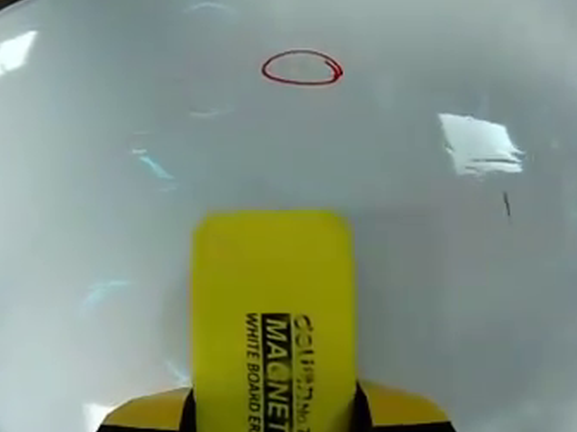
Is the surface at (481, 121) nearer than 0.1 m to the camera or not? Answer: Nope
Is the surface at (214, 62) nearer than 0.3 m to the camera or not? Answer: Yep
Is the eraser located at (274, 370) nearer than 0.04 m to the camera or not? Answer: Nope
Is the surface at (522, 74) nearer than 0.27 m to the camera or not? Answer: Yep
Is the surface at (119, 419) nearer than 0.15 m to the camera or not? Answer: Yep
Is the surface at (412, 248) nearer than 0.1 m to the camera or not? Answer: Nope
